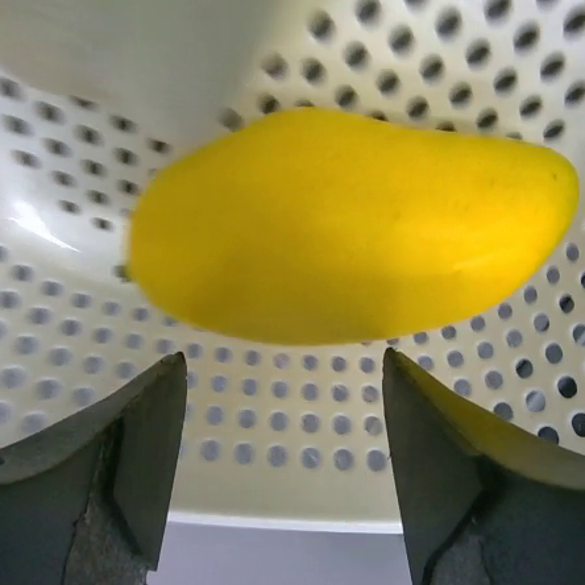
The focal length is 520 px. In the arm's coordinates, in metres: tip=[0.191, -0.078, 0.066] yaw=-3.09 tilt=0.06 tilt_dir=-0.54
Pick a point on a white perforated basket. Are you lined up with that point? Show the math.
White perforated basket: at (1, 320)
Going straight down, the gripper lands at: (286, 325)
Error right in the picture ≈ -0.096 m
Error up in the picture ≈ -0.010 m
Picture right, in the arm's axes = (cos(yaw), sin(yaw)) = (cos(-3.09), sin(-3.09)) = (-0.999, -0.052)
Picture up, in the arm's axes = (-sin(yaw), cos(yaw)) = (0.052, -0.999)
Move = error right · picture right + error up · picture up = -0.096 · (-0.999, -0.052) + (-0.010) · (0.052, -0.999) = (0.095, 0.015) m
Goal = tip + move = (0.191, -0.078) + (0.095, 0.015) = (0.286, -0.063) m
Length of the move = √(0.095² + 0.015²) = 0.096 m
Lined up (within 0.02 m)? 0.096 ≥ 0.02, so no
